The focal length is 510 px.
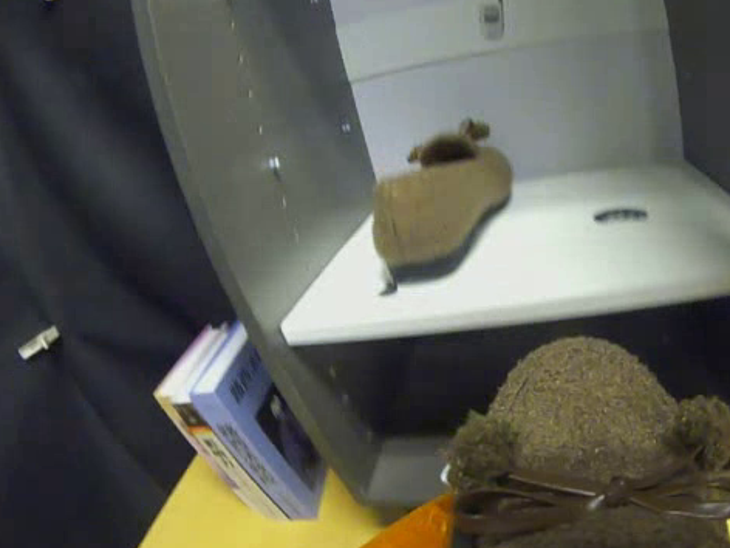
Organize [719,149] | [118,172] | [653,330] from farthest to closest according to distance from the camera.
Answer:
[118,172], [653,330], [719,149]

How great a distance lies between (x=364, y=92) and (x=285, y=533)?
59.1cm

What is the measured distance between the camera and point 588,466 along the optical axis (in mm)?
112

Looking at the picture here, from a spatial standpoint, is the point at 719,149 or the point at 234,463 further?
the point at 234,463

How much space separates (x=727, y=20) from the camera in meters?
0.255

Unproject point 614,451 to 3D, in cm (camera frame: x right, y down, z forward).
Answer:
(6.3, 5.5, 11.4)

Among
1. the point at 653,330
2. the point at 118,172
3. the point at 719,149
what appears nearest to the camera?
the point at 719,149

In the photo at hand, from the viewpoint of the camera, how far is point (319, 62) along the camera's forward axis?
0.451 m

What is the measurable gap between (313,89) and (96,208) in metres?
0.597

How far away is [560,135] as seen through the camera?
0.473m

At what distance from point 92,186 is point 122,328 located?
31.1 centimetres

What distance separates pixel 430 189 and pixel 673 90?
0.292 metres

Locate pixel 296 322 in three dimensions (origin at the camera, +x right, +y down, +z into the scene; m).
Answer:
(-0.051, 0.040, 0.364)

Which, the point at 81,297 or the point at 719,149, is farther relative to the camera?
the point at 81,297

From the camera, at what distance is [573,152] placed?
1.569 feet

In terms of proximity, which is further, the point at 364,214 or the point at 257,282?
the point at 364,214

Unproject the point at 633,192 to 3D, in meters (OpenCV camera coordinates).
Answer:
(0.232, -0.085, 0.396)

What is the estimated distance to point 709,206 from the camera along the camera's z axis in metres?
0.326

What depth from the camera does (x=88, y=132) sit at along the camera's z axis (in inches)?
31.05

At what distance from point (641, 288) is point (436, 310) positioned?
12.9cm

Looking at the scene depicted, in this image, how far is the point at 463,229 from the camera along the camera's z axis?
366mm

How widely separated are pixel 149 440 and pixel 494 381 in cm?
84.9

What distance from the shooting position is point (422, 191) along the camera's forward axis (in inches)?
14.35
